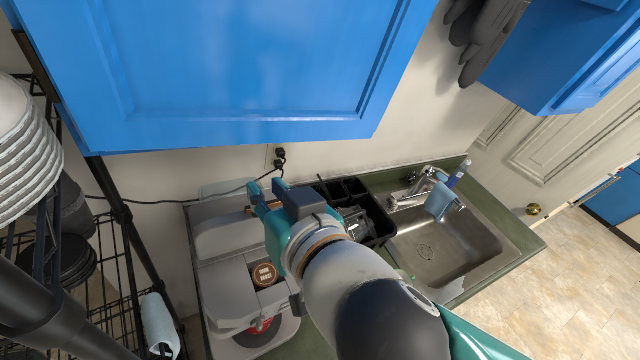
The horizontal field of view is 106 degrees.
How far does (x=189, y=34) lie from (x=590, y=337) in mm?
3146

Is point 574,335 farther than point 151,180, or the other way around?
point 574,335

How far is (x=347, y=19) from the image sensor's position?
0.909 ft

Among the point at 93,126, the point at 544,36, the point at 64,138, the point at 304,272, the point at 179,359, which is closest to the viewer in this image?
the point at 304,272

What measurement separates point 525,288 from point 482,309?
589mm

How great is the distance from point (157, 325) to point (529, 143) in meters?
1.63

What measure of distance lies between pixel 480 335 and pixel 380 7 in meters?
0.33

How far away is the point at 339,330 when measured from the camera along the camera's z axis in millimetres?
157

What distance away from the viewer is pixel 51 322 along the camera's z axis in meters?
0.17

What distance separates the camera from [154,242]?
0.82 m

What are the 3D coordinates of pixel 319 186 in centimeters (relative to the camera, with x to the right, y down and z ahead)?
(-0.2, 2.5, 92.7)

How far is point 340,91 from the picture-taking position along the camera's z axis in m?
0.34

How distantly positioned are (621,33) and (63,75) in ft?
3.55

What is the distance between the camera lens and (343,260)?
0.18 metres

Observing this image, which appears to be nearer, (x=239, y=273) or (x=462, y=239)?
(x=239, y=273)

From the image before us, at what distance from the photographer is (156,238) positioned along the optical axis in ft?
2.65

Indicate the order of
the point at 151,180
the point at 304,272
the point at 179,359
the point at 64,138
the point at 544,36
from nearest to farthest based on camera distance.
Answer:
the point at 304,272
the point at 64,138
the point at 151,180
the point at 544,36
the point at 179,359

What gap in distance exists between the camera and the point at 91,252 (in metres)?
0.46

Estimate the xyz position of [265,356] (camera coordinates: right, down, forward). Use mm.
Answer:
(-134, 434, 601)

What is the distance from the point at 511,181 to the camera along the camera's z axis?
135.9cm

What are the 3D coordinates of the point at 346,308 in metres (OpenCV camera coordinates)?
(0.017, 0.085, 0.161)

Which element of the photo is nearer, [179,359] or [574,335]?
[179,359]

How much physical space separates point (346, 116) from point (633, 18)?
78.2 cm
